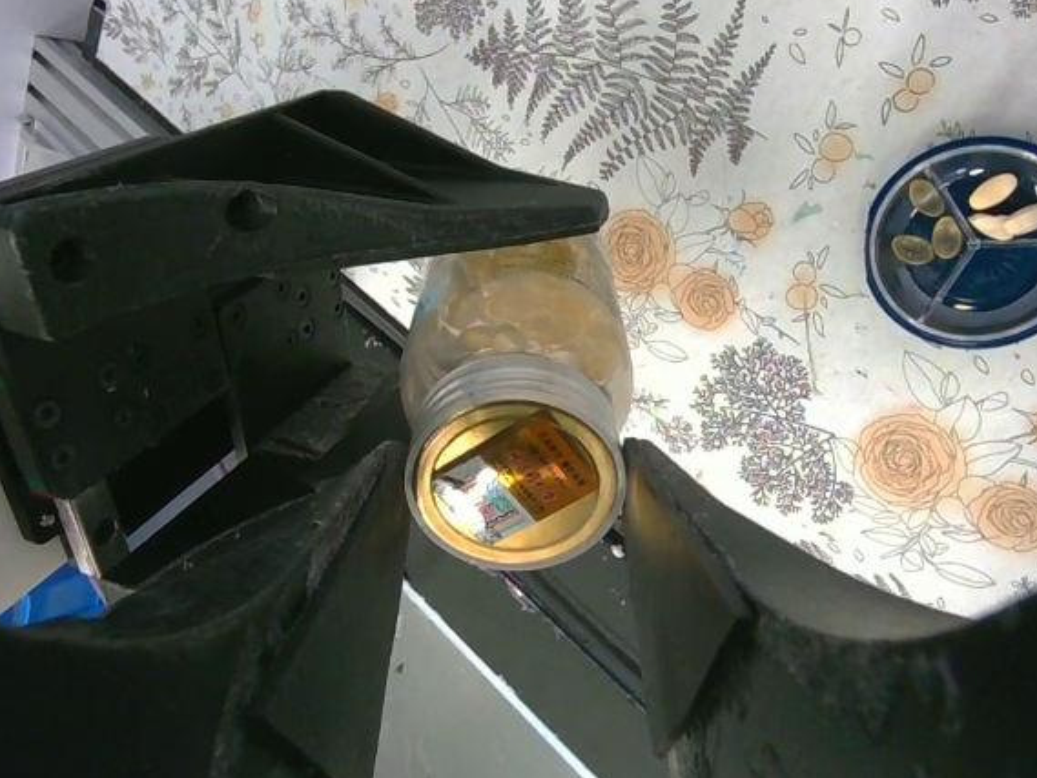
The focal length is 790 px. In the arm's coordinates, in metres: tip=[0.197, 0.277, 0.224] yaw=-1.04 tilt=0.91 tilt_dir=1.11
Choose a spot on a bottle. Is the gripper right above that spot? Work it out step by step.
Bottle: at (518, 367)
Where the gripper would land: (826, 332)
Offset right in the image ≈ 0.003 m
Offset up in the image ≈ 0.017 m (as if seen from straight overhead; perspective puts the point's pixel below the landing spot)
Image right, in the arm's axes = (cos(yaw), sin(yaw)) = (cos(-1.04), sin(-1.04)) = (0.506, -0.862)
Image up, in the arm's axes = (-sin(yaw), cos(yaw)) = (0.862, 0.506)
Move = offset right × image right + offset up × image up = 0.003 × (0.506, -0.862) + 0.017 × (0.862, 0.506) = (0.016, 0.006) m
Target = tip + move = (0.197, 0.277) + (0.016, 0.006) = (0.213, 0.283) m
Distance to move = √(0.016² + 0.006²) = 0.017 m
Lined up (within 0.02 m)? 0.017 < 0.02, so yes
